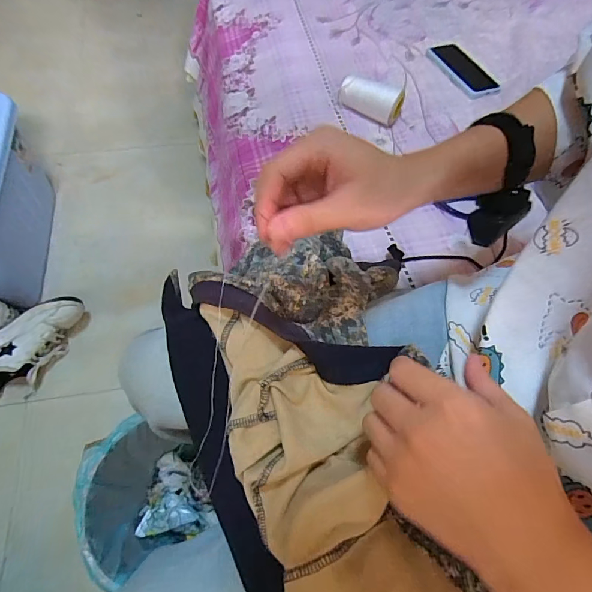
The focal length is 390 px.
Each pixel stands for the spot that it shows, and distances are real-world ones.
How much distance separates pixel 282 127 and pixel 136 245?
61.2 centimetres

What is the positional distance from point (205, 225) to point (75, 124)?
0.56m

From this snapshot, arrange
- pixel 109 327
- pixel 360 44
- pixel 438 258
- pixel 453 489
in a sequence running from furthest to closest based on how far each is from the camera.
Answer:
pixel 109 327
pixel 360 44
pixel 438 258
pixel 453 489

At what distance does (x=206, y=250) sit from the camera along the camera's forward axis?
3.583ft

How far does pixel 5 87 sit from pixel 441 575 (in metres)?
1.70

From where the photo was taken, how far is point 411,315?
39.1 cm

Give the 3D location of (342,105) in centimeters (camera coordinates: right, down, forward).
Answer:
(8.5, -34.4, 70.5)

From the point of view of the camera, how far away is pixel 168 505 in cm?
70.0

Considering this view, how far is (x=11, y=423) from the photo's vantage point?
2.755 feet

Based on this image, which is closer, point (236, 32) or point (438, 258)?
point (438, 258)

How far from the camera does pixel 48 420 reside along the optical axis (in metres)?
0.85

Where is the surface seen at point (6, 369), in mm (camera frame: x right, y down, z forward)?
(-600, 154, 813)

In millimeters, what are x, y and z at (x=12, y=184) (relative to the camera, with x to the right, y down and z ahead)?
(-665, -261, 922)

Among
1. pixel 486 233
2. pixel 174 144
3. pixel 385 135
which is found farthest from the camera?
pixel 174 144

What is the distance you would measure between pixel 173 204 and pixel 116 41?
860 millimetres

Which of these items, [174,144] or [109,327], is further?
[174,144]

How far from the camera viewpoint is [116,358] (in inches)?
36.21

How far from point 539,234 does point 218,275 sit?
28.9 centimetres

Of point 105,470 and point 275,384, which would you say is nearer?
point 275,384

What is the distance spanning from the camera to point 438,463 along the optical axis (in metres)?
0.21

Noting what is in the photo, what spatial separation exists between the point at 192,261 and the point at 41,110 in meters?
0.73

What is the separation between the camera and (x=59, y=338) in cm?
89.4

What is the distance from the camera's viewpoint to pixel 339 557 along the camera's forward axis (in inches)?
10.79
